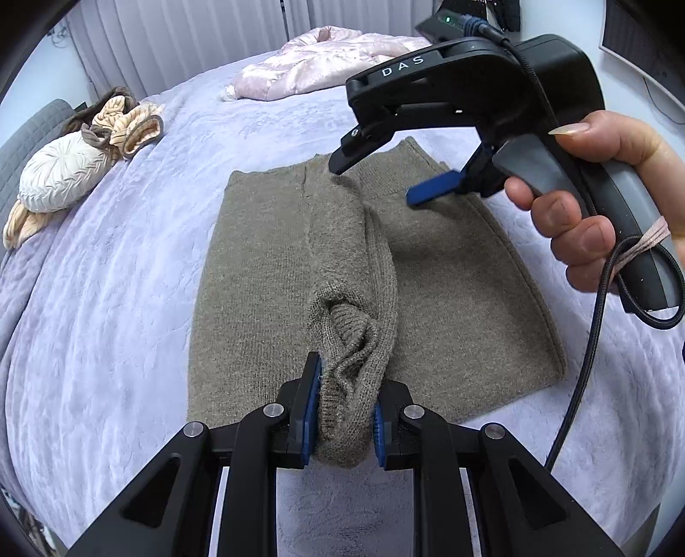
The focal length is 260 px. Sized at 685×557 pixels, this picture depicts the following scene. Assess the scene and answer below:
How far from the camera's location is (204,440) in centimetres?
6.0

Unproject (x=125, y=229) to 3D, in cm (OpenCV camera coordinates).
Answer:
(-31.4, -9.1, 27.5)

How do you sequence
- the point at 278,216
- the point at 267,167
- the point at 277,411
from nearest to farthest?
the point at 277,411 → the point at 278,216 → the point at 267,167

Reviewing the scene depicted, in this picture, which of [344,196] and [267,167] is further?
[267,167]

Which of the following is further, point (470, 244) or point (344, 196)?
point (470, 244)

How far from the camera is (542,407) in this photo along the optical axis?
128 mm

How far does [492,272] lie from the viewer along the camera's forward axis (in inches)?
6.79

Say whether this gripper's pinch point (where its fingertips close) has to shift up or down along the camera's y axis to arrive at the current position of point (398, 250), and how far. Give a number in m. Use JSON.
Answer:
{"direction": "up", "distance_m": 0.067}

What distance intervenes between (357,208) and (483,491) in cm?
15.5

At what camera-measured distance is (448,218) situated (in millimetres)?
201

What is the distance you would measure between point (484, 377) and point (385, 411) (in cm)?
9.5

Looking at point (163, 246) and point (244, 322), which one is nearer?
point (244, 322)

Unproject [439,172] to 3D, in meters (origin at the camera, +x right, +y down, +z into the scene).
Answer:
(0.093, -0.119, 0.229)

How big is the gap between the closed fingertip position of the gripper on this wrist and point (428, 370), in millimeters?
52

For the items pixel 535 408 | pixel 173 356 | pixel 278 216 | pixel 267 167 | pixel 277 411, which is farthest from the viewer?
pixel 267 167

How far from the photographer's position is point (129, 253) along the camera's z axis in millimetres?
250

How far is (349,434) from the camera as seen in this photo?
0.291 ft

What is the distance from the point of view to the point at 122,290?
22.4 cm

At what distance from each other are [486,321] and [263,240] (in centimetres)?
17.8

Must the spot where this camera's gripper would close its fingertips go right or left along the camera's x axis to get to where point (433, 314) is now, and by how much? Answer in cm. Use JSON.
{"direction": "right", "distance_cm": 5.7}

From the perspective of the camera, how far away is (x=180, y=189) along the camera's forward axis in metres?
0.29

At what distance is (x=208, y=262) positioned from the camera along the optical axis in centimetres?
19.5

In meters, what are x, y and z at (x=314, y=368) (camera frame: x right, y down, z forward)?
(-0.012, 0.029, 0.100)

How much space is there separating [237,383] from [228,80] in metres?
0.96

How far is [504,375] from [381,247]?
0.367 ft

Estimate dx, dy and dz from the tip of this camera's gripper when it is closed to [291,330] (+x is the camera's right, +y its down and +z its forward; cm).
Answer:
(-3.3, -1.2, 3.2)

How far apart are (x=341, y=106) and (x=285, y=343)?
0.37m
